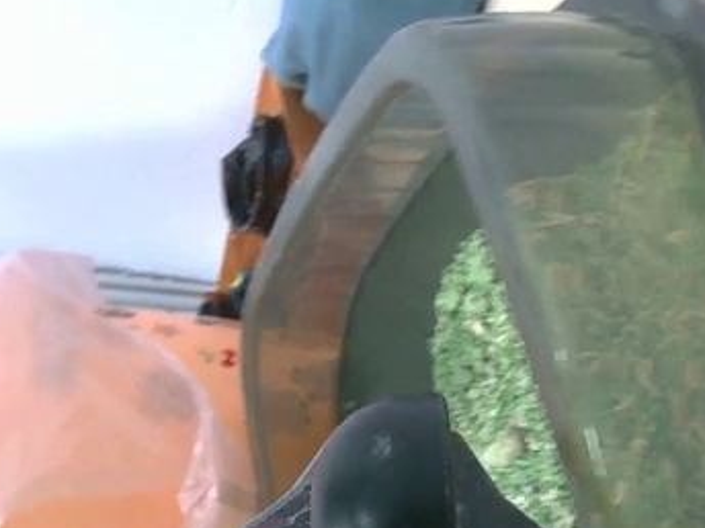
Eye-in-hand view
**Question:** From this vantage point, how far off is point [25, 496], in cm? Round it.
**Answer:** roughly 28 cm

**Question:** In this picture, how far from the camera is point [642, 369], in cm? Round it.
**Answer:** roughly 14 cm

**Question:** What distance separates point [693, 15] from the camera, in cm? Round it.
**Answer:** roughly 17 cm

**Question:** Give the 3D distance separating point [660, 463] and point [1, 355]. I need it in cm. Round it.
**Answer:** roughly 26 cm

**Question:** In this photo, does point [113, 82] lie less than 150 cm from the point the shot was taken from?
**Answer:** yes

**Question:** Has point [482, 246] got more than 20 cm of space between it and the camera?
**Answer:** yes

